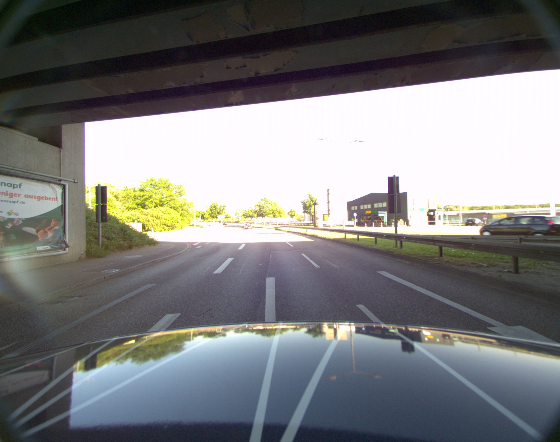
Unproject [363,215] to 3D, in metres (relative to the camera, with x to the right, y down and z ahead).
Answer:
(21.91, -2.00, 52.09)

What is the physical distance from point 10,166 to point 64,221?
2.22 metres

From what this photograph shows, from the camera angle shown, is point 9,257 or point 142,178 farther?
point 142,178

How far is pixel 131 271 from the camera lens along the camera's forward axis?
23.3ft

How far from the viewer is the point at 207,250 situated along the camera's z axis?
13.4 m

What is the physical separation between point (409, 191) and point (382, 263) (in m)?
41.4

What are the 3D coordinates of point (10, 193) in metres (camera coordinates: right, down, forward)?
(-8.38, -0.92, 6.08)

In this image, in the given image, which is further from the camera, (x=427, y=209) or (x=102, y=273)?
(x=427, y=209)

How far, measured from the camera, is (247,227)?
48.4 metres

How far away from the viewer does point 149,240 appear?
595 inches

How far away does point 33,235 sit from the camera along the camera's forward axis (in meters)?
6.61

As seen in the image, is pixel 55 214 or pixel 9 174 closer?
pixel 9 174

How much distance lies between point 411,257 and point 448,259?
3.64ft

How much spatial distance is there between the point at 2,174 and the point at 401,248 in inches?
608

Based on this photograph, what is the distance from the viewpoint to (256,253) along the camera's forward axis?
10985mm

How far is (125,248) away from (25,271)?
450cm

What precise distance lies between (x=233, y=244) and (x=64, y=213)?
10.2 m

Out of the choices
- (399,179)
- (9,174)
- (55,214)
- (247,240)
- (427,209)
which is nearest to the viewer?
(9,174)

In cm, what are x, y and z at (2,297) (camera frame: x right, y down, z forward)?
(-648, 172, 457)

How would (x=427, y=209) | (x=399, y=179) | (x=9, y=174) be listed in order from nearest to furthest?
(x=9, y=174) < (x=399, y=179) < (x=427, y=209)

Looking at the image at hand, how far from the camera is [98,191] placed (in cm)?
963

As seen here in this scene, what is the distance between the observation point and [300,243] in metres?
15.0

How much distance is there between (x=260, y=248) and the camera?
13136 millimetres
